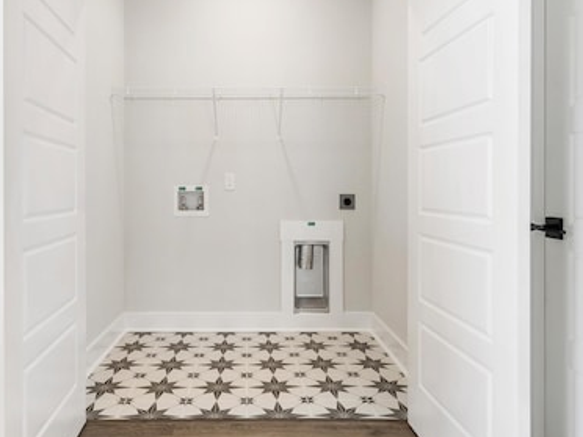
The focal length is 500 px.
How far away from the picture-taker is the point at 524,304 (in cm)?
149

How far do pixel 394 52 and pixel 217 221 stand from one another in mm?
1727

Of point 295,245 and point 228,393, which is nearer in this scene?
point 228,393

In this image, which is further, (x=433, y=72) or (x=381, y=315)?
(x=381, y=315)

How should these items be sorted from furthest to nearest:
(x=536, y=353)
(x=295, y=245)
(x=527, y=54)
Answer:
(x=295, y=245) → (x=536, y=353) → (x=527, y=54)

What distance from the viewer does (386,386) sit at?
111 inches

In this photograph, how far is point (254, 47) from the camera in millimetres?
3699

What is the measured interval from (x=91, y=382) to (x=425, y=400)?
5.68ft

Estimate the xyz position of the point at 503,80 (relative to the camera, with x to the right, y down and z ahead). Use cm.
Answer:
(62, -41, 152)

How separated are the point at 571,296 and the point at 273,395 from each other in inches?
59.7

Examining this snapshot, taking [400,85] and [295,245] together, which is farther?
[295,245]

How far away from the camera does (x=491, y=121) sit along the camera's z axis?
1.60 metres

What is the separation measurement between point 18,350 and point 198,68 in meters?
2.70

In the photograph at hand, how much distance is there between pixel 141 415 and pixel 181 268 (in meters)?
1.53

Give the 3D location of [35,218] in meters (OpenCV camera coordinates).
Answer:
(-0.84, 0.00, 1.55)

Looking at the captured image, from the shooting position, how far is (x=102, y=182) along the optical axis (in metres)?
3.10

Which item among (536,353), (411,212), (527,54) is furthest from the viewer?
(411,212)

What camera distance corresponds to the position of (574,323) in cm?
166

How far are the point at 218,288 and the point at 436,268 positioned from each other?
2.12 m

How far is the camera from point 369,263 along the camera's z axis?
3890 mm

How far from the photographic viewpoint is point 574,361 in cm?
167

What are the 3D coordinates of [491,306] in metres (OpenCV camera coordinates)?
(0.61, 0.27, 1.64)

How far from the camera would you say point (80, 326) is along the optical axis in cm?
211
